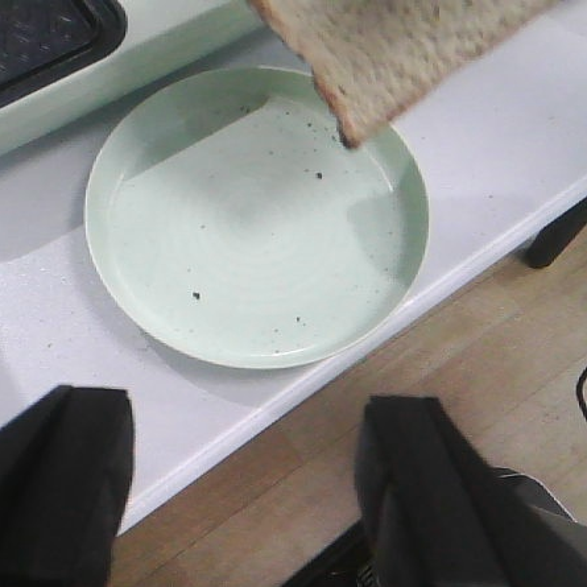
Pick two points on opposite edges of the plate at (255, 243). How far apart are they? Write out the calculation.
Actual size ≈ 18.1 cm
Edge pixels: (112, 131), (393, 309)
Apparent size = √((393 − 112)² + (309 − 131)²) = 333 px
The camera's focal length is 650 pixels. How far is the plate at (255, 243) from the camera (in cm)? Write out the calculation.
Depth = focal length × actual size ÷ apparent size = 650 × 18.1 ÷ 333 = 35.3 cm
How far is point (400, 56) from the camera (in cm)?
25.2
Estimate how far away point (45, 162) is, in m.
0.377
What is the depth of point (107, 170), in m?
0.358
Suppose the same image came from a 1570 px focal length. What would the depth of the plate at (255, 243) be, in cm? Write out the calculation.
Depth = focal length × actual size ÷ apparent size = 1570 × 18.1 ÷ 333 = 85.3 cm
